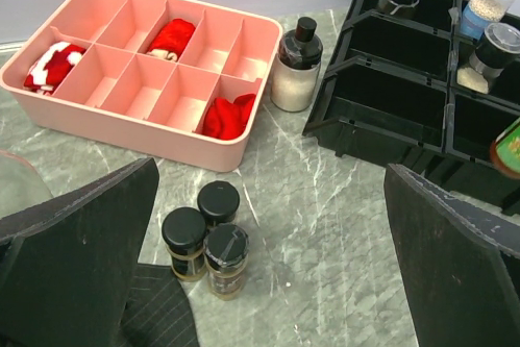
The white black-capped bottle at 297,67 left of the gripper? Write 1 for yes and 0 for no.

0

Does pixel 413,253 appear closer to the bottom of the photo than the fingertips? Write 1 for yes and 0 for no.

1.

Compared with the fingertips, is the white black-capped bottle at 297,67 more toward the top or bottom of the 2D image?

Top.

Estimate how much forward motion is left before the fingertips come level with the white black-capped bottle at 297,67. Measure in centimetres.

31.9 centimetres.

